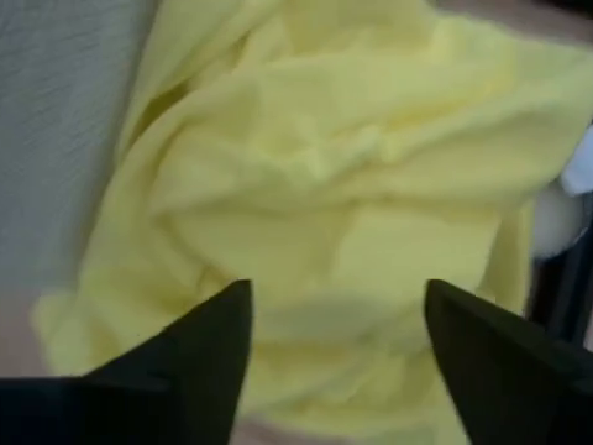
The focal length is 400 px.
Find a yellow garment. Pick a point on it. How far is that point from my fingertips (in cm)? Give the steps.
Where the fingertips would meet: pixel (341, 293), depth: about 10.9 cm
Yellow garment: pixel (351, 130), depth: about 15.8 cm
Forward = object depth - fingertip depth = 15.8 - 10.9 = 4.9 cm
Right of the fingertips: about 0.9 cm
Down from the fingertips: about -5.6 cm
Distance = sqrt(forward^2 + right^2 + down^2) = sqrt(4.9^2 + 0.9^2 + (-5.6)^2) = 7.5 cm
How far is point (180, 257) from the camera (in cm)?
17.0
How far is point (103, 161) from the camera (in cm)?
16.8
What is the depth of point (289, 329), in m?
0.16
